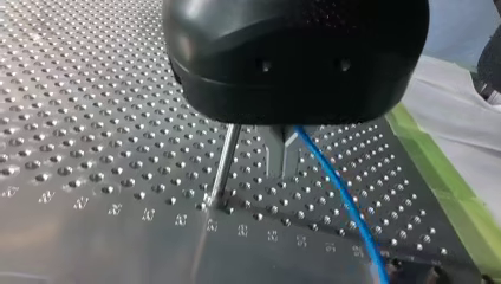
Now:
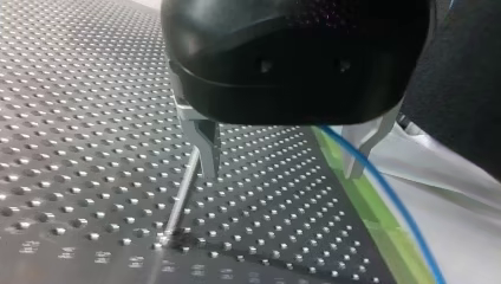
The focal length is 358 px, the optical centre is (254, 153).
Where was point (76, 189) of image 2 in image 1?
[127, 153]
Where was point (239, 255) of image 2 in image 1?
[286, 218]
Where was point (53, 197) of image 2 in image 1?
[106, 159]
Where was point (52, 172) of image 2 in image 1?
[107, 138]
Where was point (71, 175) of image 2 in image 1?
[124, 141]
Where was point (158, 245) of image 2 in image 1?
[204, 205]
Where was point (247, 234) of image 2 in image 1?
[296, 199]
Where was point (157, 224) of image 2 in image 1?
[204, 186]
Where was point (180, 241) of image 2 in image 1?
[225, 203]
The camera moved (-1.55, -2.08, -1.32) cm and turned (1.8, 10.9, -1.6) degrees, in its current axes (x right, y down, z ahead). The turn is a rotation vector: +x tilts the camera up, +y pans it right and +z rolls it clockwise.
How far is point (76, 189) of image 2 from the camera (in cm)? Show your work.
In image 1: (127, 153)
Lens distortion: small
With the camera's turn undone = (127, 153) rotated by (-1.8, -10.9, 1.6) degrees = (44, 160)
Parallax in x = 44 - 76 = -32 px
Pixels from centre = 44 - 254 = -210 px
Depth = (focal length * move right - pixels from centre * move ahead) / parallax = (358 * (-1.55) - (-210) * (-1.32)) / (-32) = (-554.9 - 277.2) / (-32) = -832.1 / (-32) = 26.0 cm
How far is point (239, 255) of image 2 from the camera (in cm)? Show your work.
In image 1: (286, 218)
Lens distortion: small
With the camera's turn undone = (286, 218) rotated by (-1.8, -10.9, 1.6) degrees = (216, 230)
Parallax in y = 230 - 255 = -25 px
Pixels from centre = 230 - 153 = 77 px
Depth = (focal length * move down - pixels from centre * move ahead) / parallax = (358 * (-2.08) - 77 * (-1.32)) / (-25) = (-744.64 - (-101.64)) / (-25) = -643 / (-25) = 25.7 cm
